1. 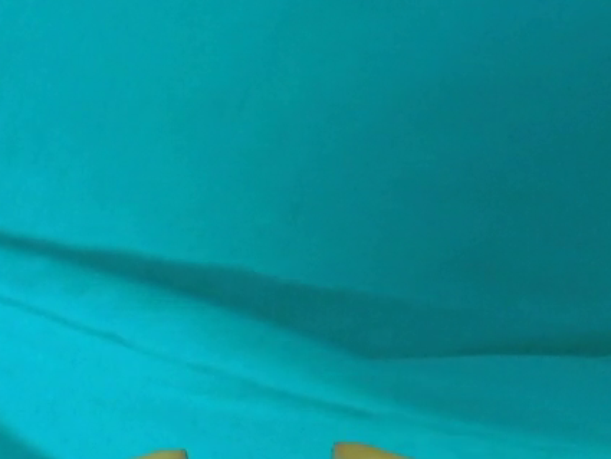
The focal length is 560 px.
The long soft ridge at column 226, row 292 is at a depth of 6 in.
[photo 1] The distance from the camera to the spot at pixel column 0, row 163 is 7 in.
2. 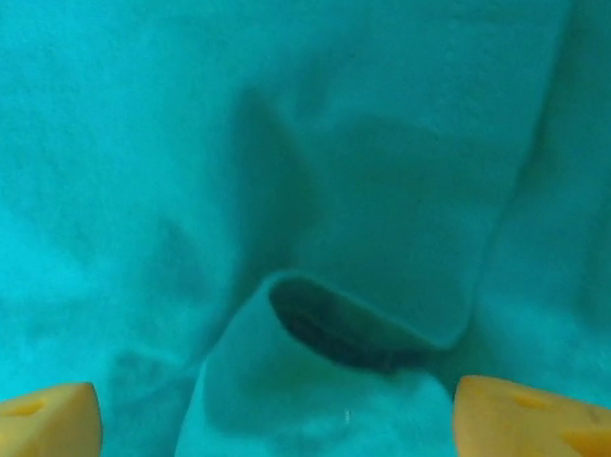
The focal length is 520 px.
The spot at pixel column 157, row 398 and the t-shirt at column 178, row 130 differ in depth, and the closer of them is the t-shirt at column 178, row 130.
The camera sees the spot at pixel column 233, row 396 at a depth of 5 in.
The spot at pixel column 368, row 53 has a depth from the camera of 4 in.
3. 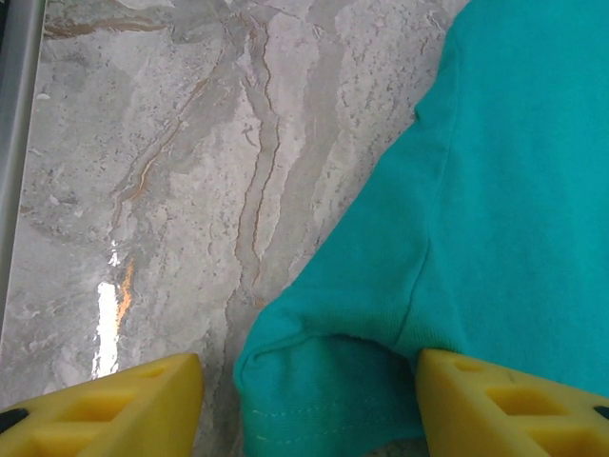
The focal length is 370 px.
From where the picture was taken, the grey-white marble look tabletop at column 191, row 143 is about 5 in away.
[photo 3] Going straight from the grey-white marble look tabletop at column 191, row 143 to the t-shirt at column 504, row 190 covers 4 in.
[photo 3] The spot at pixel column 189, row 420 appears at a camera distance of 3 in.
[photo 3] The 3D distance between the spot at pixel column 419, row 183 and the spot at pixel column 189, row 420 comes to 4 in.
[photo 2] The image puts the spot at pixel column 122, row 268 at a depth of 5 in.
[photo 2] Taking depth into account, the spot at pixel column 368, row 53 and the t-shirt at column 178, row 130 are 2 in apart.
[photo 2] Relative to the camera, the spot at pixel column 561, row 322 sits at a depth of 5 in.
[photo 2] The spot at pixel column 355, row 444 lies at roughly 5 in from the camera.
